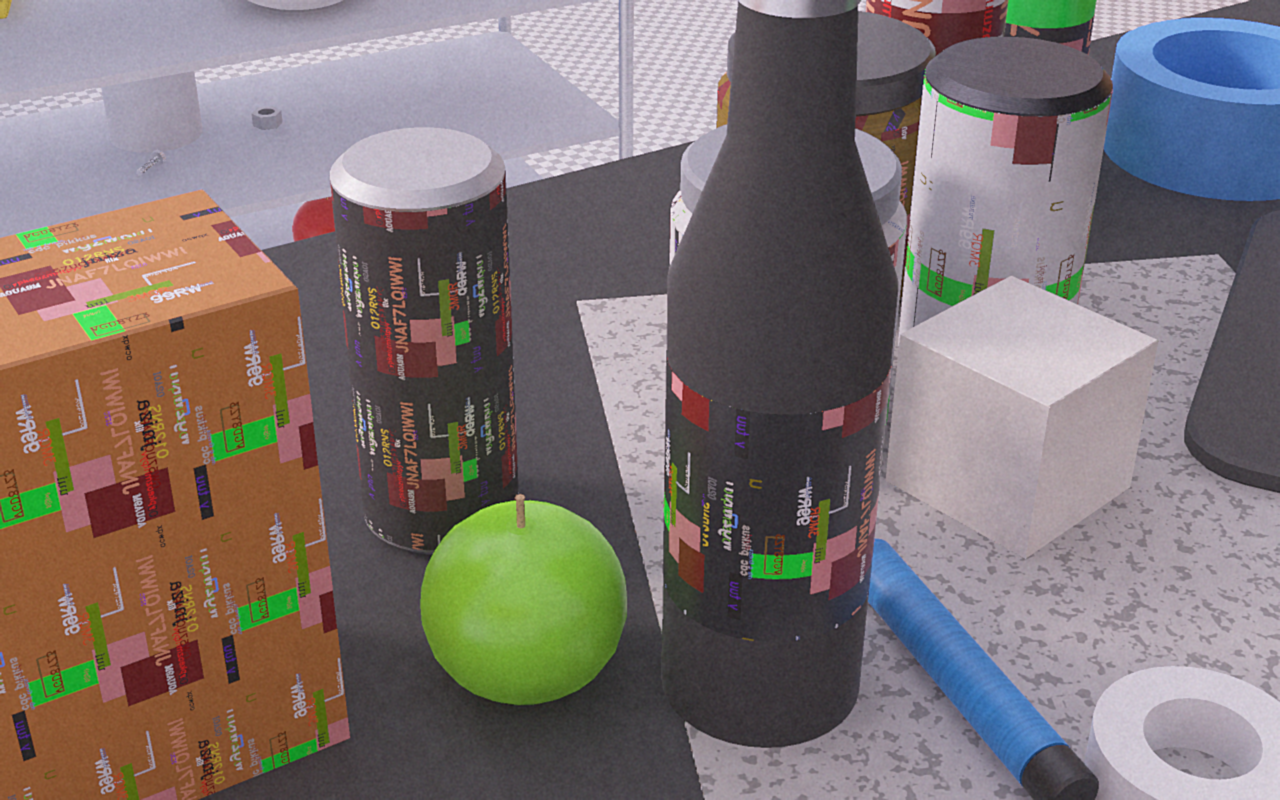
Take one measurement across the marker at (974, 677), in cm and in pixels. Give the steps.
Physical size ≈ 1.7 cm
Edge pixels: (950, 700), (993, 661)
Size in the image = √((993 - 950)² + (700 - 661)²) = 58 px
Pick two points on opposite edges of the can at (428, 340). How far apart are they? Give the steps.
Physical size ≈ 5.1 cm
Edge pixels: (347, 348), (511, 332)
Size in the image = √((511 - 347)² + (348 - 332)²) = 165 px
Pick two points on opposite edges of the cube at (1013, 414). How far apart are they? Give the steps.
Physical size ≈ 8.5 cm
Edge pixels: (965, 524), (1064, 299)
Size in the image = √((1064 - 965)² + (524 - 299)²) = 246 px
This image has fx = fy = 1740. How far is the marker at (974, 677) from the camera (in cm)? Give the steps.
Distance = focal length × physical size / size in the image = 1740 × 1.7 / 58 = 51.0 cm
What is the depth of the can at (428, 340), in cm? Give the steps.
Distance = focal length × physical size / size in the image = 1740 × 5.1 / 165 = 53.8 cm
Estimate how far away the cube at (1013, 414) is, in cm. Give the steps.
Distance = focal length × physical size / size in the image = 1740 × 8.5 / 246 = 60.1 cm
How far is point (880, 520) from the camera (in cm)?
59.4
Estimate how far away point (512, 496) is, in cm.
58.3
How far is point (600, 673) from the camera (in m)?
0.529
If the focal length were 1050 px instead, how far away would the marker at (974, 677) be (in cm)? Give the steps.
Distance = focal length × physical size / size in the image = 1050 × 1.7 / 58 = 30.8 cm
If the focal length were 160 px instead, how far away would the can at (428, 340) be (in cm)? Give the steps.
Distance = focal length × physical size / size in the image = 160 × 5.1 / 165 = 4.9 cm
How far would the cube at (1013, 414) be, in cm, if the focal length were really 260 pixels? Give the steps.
Distance = focal length × physical size / size in the image = 260 × 8.5 / 246 = 9.0 cm
